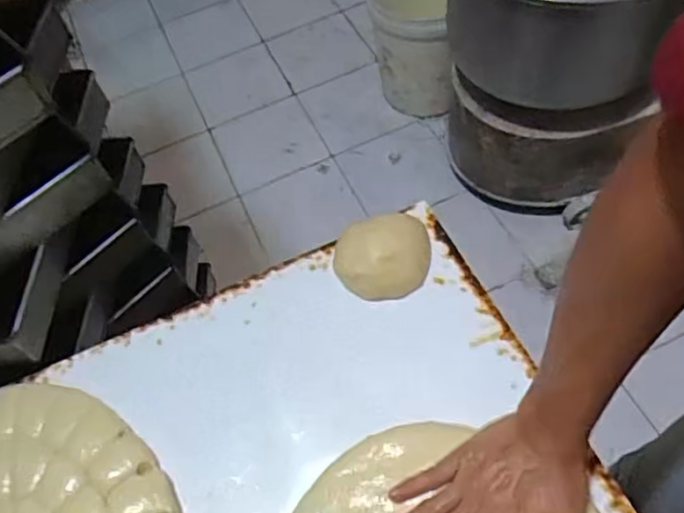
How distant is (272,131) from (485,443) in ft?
5.008

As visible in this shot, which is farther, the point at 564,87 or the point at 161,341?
the point at 564,87

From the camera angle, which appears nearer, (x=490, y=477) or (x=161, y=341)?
(x=490, y=477)

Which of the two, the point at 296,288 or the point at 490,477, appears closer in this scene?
the point at 490,477

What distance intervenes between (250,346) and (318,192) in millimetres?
1242

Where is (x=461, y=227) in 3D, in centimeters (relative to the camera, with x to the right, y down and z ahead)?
(32.6, -8.1, 171.0)

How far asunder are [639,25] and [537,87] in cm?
21.8

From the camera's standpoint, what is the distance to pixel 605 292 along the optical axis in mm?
408

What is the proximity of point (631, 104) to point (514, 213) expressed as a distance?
0.427 metres

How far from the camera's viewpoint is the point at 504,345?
2.101 feet

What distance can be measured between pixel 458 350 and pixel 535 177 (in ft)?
3.225

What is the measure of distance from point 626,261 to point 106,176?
54.5 cm

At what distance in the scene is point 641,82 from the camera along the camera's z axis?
128.4cm

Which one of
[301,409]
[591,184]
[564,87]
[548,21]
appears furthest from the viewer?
[591,184]

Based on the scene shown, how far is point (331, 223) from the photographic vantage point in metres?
1.932

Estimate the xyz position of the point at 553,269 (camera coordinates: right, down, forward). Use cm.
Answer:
(54.4, 3.3, 160.7)

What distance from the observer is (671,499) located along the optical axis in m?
0.690

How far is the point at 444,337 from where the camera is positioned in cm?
65.7

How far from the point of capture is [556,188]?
60.75 inches

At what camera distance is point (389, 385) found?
0.645 meters

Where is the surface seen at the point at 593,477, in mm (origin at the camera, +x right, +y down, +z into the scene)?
(228, 200, 566)

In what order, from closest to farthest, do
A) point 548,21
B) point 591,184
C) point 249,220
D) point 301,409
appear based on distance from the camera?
point 301,409 → point 548,21 → point 591,184 → point 249,220

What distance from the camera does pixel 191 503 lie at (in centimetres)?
58.9
